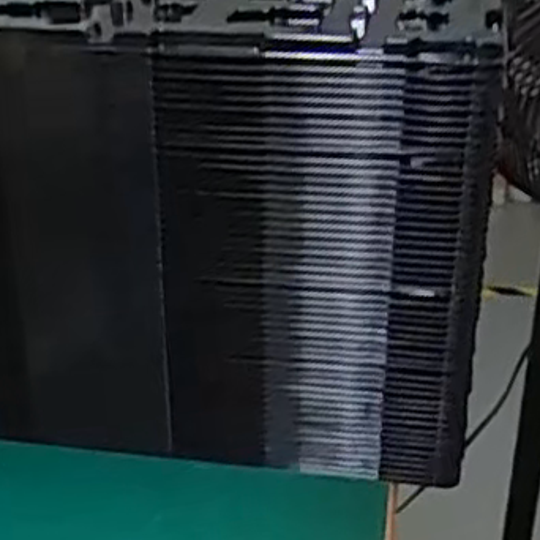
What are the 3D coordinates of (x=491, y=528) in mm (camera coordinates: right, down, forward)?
(319, 371, 1481)

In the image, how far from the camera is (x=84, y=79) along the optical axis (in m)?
0.598

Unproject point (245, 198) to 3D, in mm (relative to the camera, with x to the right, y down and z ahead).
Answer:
(-15, -41, 609)

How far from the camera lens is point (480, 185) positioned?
57.6cm

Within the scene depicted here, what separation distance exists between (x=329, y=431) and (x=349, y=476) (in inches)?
1.28

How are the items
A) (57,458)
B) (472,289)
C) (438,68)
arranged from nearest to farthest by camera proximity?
(438,68) → (472,289) → (57,458)

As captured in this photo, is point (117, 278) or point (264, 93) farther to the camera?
point (117, 278)

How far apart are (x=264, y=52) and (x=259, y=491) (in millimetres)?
280

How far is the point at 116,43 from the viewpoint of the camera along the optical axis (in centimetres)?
57.5

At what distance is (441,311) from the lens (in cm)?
61.2

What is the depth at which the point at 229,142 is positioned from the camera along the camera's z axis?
593 mm

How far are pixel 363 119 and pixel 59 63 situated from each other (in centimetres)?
17.7

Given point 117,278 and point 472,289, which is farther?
point 117,278

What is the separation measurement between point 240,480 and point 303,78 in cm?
26.6

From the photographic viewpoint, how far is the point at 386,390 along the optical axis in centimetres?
63.4

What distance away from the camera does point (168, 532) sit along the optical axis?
0.614 meters

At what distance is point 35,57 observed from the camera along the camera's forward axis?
1.967ft

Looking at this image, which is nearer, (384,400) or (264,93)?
(264,93)

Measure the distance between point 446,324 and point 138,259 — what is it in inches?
9.53

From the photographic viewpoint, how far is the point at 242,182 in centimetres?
60.5

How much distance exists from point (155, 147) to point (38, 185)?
0.392 feet

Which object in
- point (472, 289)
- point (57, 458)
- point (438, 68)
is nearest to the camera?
point (438, 68)

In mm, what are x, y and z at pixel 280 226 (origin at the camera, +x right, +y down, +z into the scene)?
(6, -25, 620)
